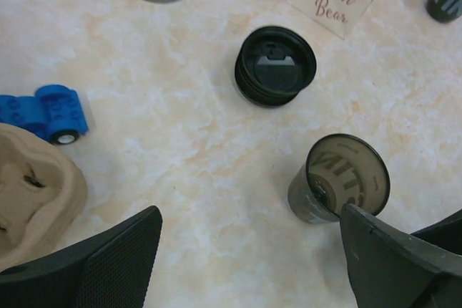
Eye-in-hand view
Question: Is the gap between the fingertips and the brown cup carrier smaller than 4.9 in?
A) No
B) Yes
Answer: A

